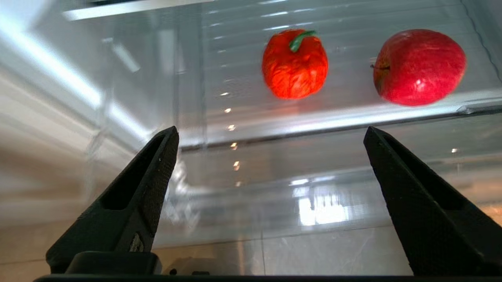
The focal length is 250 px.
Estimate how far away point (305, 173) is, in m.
0.334
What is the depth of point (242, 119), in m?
0.314
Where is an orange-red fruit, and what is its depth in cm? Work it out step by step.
Location: (295, 64)
Opposite edges: (288, 31), (301, 98)
Size in the image = √((301 − 288)² + (98 − 31)²) = 68 px
Real size ≈ 7.7 cm
Distance = focal length × real size / size in the image = 250 × 7.7 / 68 = 28.3 cm
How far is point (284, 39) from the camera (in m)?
0.281
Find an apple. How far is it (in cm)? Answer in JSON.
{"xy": [419, 66], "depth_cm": 24.2}
